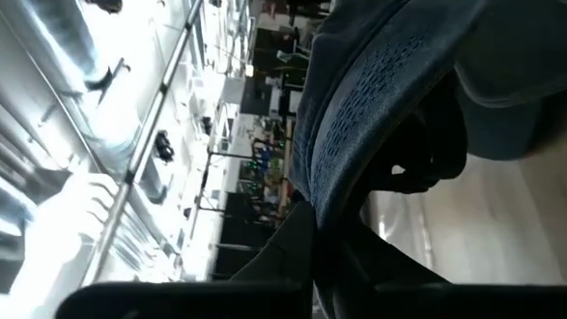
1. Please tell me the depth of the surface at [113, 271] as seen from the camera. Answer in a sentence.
I'd say 3.65 m.
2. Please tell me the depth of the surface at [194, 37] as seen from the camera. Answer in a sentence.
I'd say 4.71 m.
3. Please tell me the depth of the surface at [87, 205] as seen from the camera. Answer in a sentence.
I'd say 3.00 m.
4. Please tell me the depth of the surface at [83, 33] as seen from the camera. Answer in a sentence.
I'd say 2.69 m.
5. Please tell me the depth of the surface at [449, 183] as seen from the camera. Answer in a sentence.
I'd say 0.32 m.
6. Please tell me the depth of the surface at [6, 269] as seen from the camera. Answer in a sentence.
I'd say 2.34 m.
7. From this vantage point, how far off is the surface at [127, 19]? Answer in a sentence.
It's about 3.42 m away.
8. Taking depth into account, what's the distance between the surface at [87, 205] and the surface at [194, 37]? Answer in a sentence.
I get 2.88 m.
